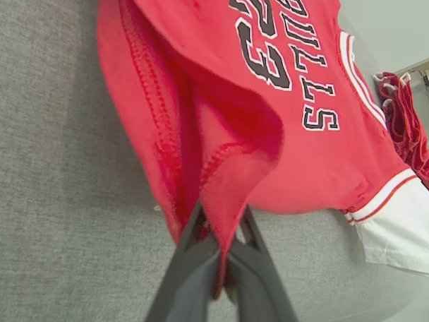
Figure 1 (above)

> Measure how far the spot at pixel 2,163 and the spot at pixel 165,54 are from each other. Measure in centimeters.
8.3
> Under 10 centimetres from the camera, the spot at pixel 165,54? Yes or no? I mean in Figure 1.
No.
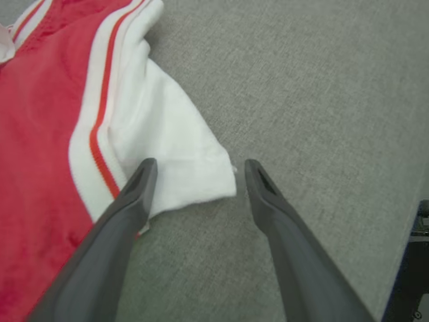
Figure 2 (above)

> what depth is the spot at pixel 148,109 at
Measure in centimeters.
10.4
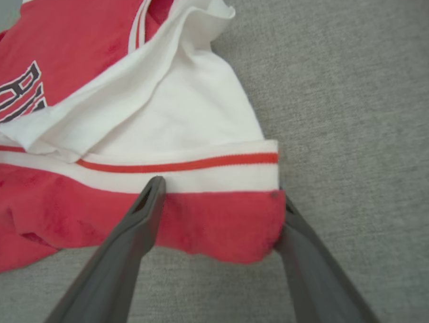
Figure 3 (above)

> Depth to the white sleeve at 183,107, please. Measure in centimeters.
11.1
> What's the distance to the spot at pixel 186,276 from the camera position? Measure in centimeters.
10.6
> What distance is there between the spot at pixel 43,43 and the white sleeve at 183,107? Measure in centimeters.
15.6
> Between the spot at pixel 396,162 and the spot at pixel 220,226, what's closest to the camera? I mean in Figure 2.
spot at pixel 220,226
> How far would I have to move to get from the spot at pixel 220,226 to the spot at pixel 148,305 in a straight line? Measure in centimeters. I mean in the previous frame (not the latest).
4.7
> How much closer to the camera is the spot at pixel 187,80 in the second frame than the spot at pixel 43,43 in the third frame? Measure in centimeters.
4.9
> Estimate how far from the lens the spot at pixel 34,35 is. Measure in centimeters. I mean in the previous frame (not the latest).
12.8
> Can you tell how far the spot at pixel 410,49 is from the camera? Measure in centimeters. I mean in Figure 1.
109.7
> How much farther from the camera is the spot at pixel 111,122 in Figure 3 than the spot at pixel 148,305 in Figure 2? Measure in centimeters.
2.2
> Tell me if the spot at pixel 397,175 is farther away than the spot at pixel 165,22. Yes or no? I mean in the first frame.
Yes.
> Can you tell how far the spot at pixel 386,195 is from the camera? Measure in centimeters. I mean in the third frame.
9.5
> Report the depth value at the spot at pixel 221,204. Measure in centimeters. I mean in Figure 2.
10.9
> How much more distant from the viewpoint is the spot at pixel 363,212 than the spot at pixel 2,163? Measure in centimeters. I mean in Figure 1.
19.9
